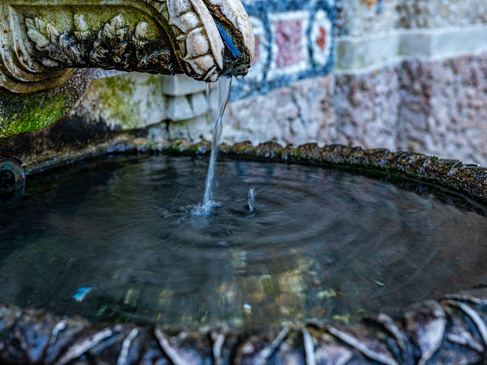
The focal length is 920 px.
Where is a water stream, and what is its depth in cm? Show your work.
Location: (215, 143)
Edges: (205, 216), (225, 78)
Size in the image = √((225 - 205)² + (216 - 78)²) = 139 px
Physical size ≈ 17.0 cm
Depth = focal length · physical size / size in the image = 920 · 17.0 / 139 = 112.5 cm
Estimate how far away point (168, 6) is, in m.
0.897
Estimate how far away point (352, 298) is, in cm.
85.1
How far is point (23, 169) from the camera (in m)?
1.196
